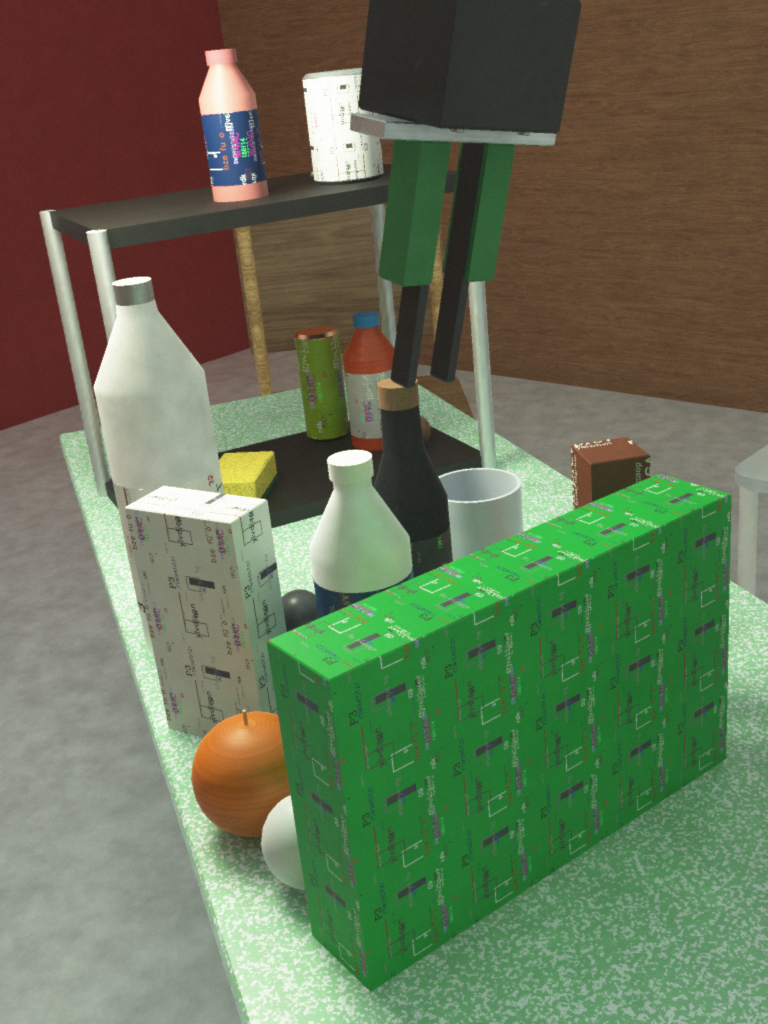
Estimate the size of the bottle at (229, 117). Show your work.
Real span ≈ 14.2 cm
Opposite edges: (220, 50), (241, 200)
Span in the image = √((241 - 220)² + (200 - 50)²) = 151 px
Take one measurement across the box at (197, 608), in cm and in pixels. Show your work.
Real span ≈ 10.2 cm
Opposite edges: (147, 619), (280, 592)
Span in the image = √((280 - 147)² + (619 - 592)²) = 136 px
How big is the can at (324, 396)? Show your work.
Real span ≈ 13.9 cm
Opposite edges: (315, 326), (330, 440)
Span in the image = √((330 - 315)² + (440 - 326)²) = 115 px
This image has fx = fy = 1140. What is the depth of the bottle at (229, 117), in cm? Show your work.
Depth = focal length · real span / span in the image = 1140 · 14.2 / 151 = 107.2 cm
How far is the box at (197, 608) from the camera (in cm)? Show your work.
Depth = focal length · real span / span in the image = 1140 · 10.2 / 136 = 85.5 cm
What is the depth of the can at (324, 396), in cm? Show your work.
Depth = focal length · real span / span in the image = 1140 · 13.9 / 115 = 137.8 cm
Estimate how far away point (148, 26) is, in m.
4.138
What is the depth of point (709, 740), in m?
0.740
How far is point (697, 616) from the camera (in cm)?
69.6
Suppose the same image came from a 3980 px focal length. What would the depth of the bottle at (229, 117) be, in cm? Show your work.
Depth = focal length · real span / span in the image = 3980 · 14.2 / 151 = 374.3 cm
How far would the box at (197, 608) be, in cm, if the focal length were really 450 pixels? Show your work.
Depth = focal length · real span / span in the image = 450 · 10.2 / 136 = 33.8 cm
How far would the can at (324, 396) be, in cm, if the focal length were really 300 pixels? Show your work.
Depth = focal length · real span / span in the image = 300 · 13.9 / 115 = 36.3 cm
